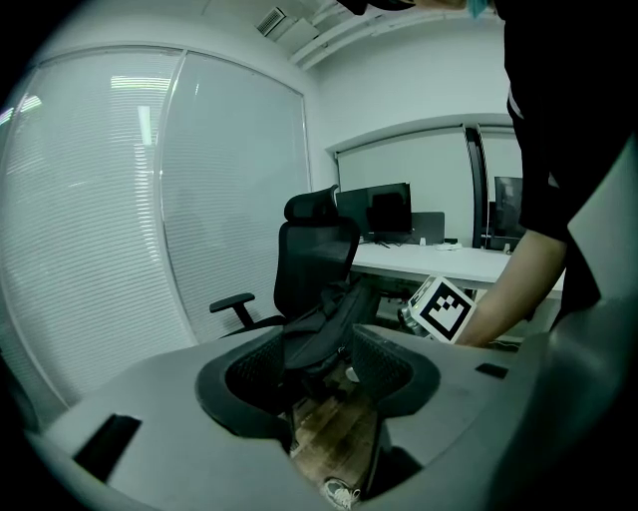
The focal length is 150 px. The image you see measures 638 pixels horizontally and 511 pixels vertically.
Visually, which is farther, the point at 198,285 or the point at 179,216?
the point at 198,285

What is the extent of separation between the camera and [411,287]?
1.819 m

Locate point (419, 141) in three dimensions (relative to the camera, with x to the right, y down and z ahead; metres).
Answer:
(0.950, -1.072, 1.076)

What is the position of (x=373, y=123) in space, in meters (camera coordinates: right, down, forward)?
(0.527, -1.274, 1.148)

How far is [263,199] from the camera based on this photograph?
1.058 meters

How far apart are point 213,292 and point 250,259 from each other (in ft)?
1.089

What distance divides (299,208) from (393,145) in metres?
1.294

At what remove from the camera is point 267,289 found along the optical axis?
1141 millimetres

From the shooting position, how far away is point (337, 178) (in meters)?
1.734

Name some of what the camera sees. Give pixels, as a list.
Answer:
- bag (325, 329)

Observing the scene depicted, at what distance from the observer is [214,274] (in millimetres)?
828

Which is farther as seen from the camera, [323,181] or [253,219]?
[323,181]

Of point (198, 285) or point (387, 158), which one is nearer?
point (198, 285)

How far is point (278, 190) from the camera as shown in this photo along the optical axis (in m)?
1.151

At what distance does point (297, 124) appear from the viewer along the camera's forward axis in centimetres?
121.5

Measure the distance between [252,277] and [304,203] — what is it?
26.09 inches

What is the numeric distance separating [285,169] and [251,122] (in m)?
0.471

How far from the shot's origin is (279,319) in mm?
880
